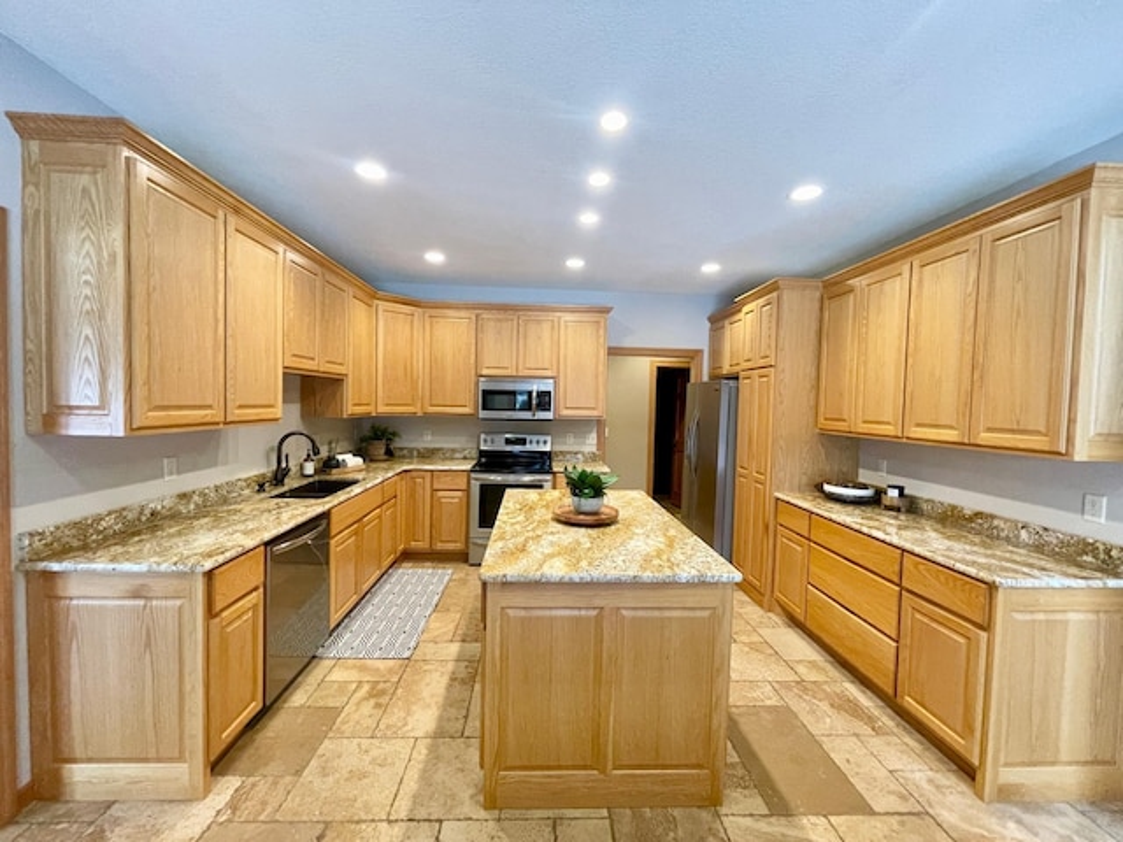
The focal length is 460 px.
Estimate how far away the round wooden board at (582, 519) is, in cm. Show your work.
Edges: (552, 516), (618, 516)
Real size ≈ 33.0 cm
Size in the image = 618 - 552 = 66 px
Depth = focal length * real size / size in the image = 460 * 33.0 / 66 = 230.0 cm
